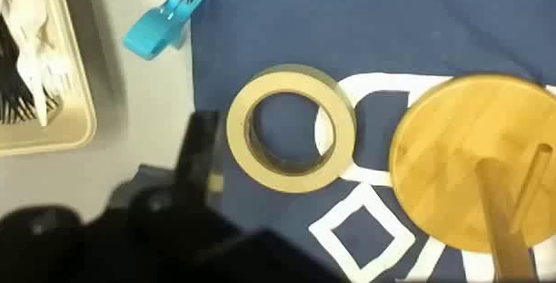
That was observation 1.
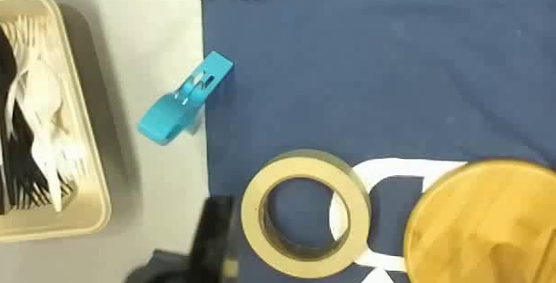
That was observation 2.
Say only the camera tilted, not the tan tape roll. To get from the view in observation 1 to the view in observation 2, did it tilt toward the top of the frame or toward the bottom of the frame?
toward the top of the frame
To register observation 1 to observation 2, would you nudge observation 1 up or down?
down
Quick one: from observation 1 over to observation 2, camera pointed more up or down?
up
